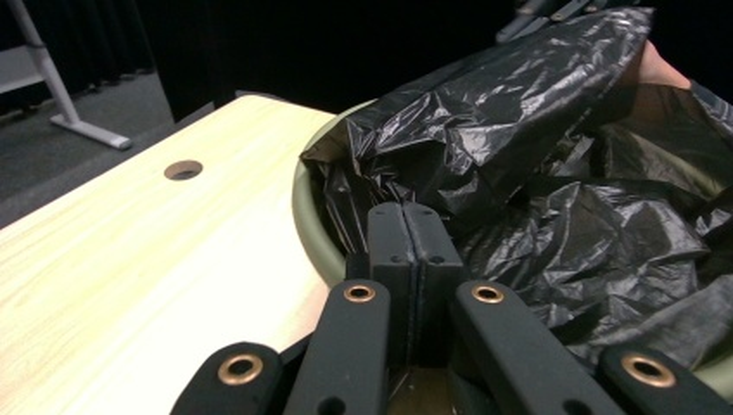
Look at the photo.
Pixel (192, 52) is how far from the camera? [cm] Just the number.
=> 151.7
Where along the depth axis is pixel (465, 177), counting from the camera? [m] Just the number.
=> 0.166
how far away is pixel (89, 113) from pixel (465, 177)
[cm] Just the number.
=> 239.4
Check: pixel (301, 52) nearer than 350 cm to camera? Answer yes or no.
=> Yes
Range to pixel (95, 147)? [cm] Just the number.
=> 171.2
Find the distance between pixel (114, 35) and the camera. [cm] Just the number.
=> 219.9
